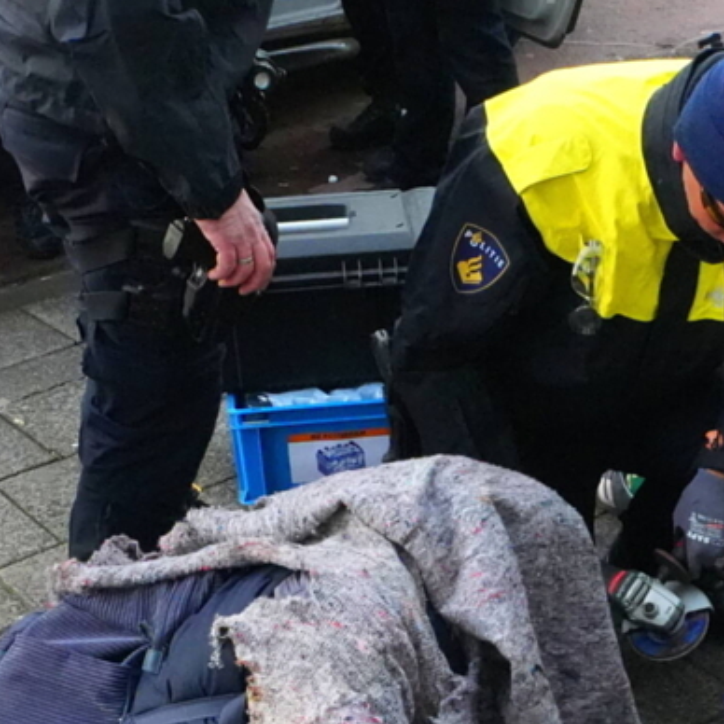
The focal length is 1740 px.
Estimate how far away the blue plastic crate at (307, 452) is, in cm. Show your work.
Endpoints: (231, 452), (390, 429)
True size ≈ 35.8 cm
Apparent size = √((390 − 231)² + (452 − 429)²) = 161 px
Distance = focal length × true size / apparent size = 1740 × 35.8 / 161 = 386.9 cm
